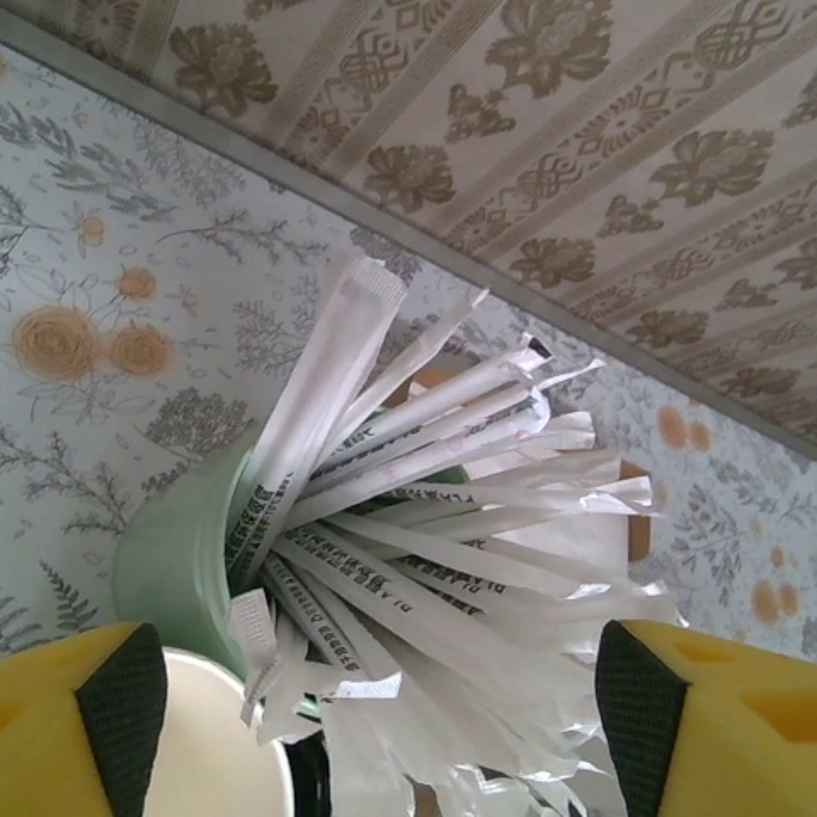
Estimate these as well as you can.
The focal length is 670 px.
[request] How far across, left or right, is the black lid at x=308, y=788 from the jaws?
[reply] 3.0 cm to the left, approximately.
[request] How far across, left or right, is the sticks at x=431, y=511 from the jaws?
[reply] 2.1 cm to the right, approximately.
[request] What's the approach distance from the fingertips to the black lid at x=308, y=788?
[reply] About 13.2 cm along the axis.
